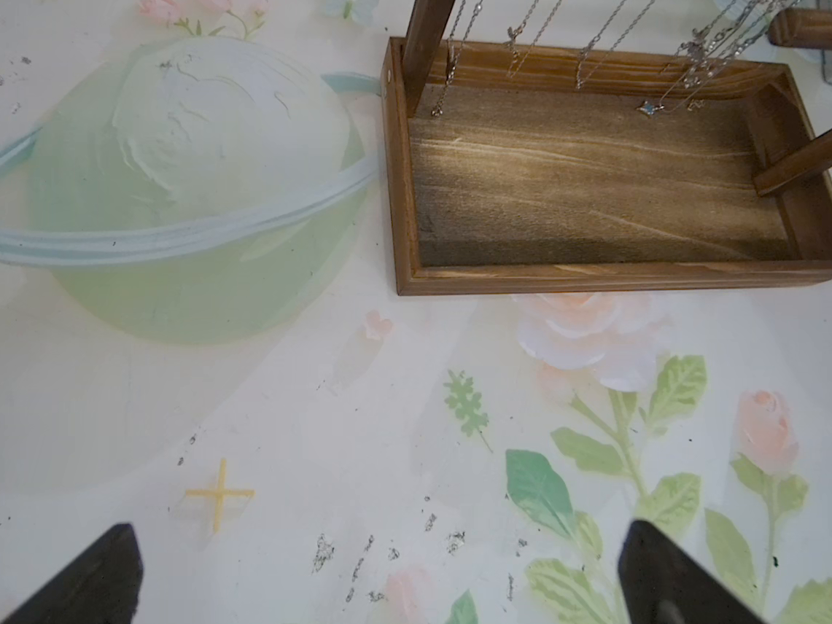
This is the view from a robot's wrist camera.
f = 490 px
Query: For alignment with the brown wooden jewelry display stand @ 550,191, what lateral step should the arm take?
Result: My estimate is 0.112 metres to the right.
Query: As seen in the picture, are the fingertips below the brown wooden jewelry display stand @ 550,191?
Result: Yes.
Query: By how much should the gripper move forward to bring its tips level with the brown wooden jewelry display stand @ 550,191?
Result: Looks like 0.263 metres.
